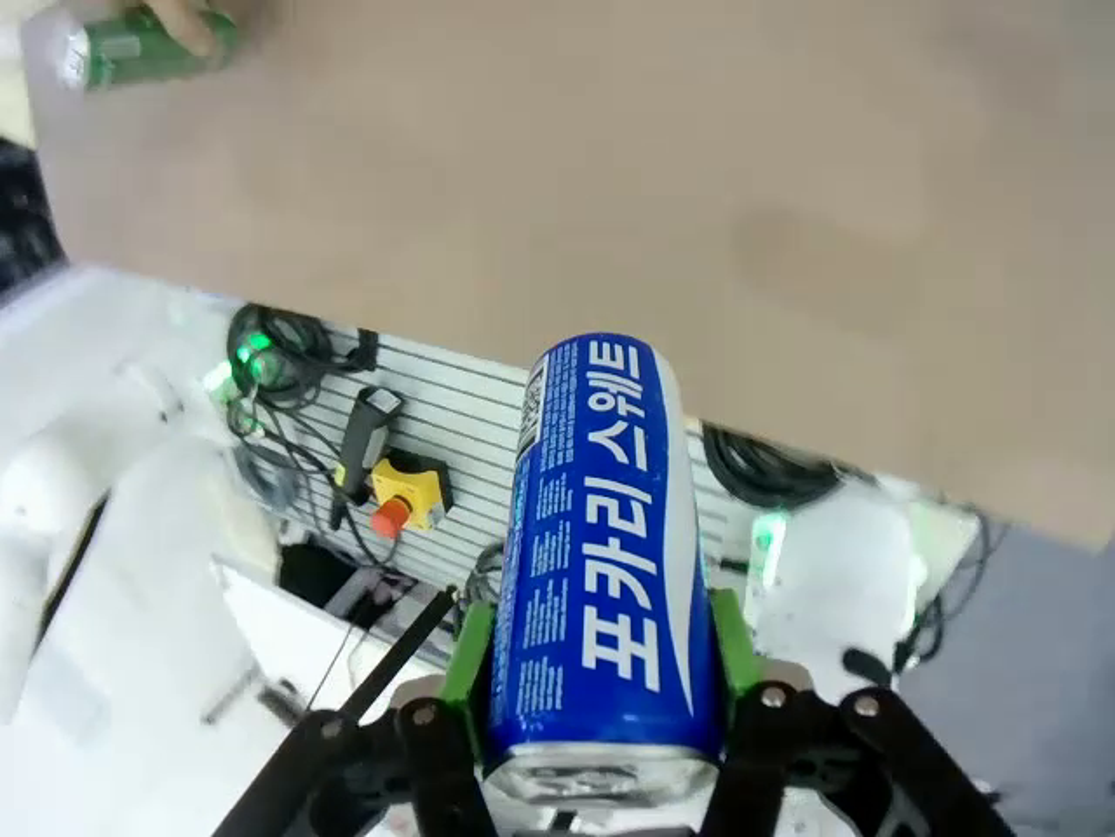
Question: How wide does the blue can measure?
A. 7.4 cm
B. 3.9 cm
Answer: B.

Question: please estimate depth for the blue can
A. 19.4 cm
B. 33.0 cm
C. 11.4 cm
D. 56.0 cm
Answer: C.

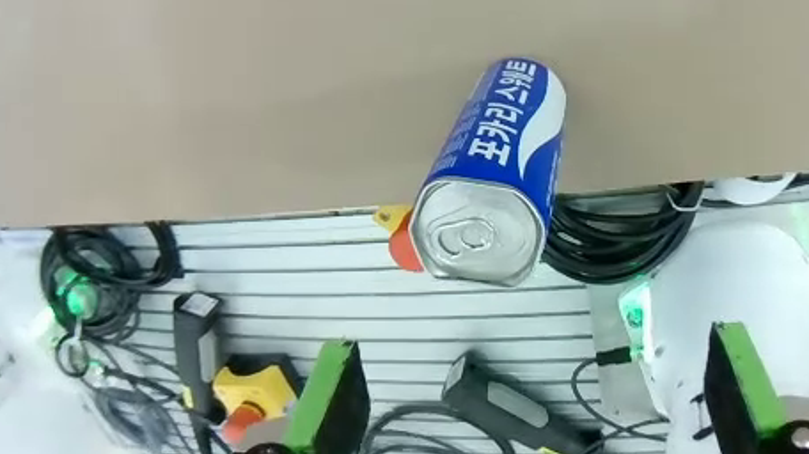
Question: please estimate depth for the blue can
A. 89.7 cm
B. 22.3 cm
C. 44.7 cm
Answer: B.

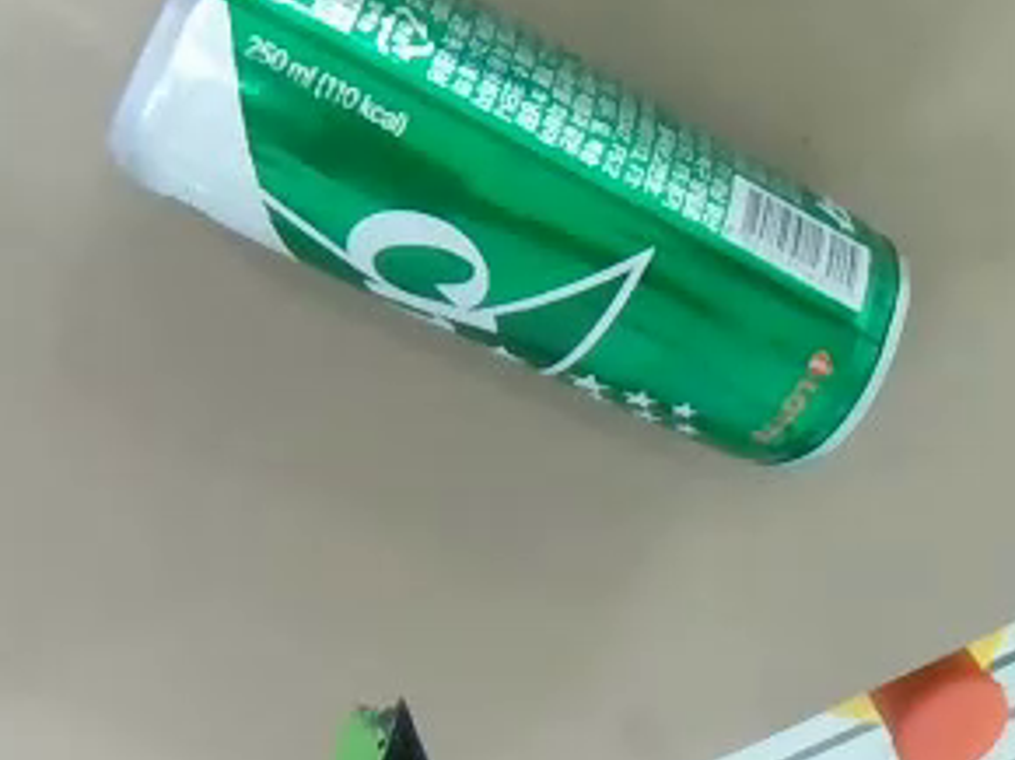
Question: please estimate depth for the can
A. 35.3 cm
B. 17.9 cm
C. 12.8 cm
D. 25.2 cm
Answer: B.

